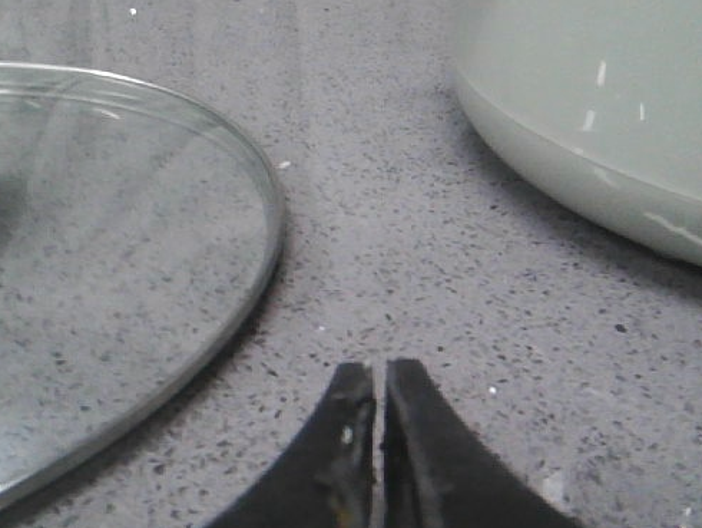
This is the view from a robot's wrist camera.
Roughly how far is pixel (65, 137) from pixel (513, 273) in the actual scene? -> My estimate is 18.5cm.
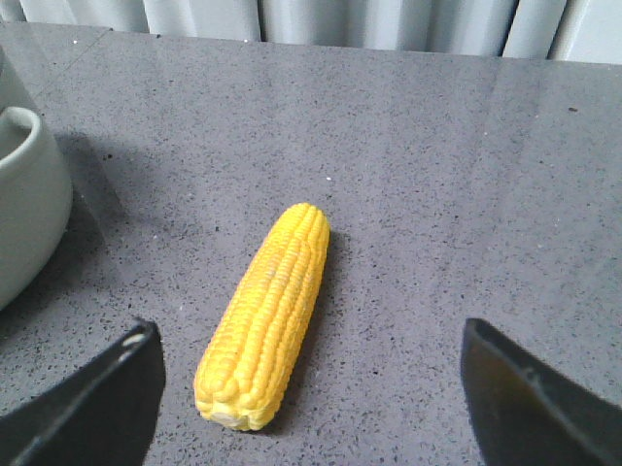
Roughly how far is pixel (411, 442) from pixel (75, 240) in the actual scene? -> My estimate is 28.3cm.
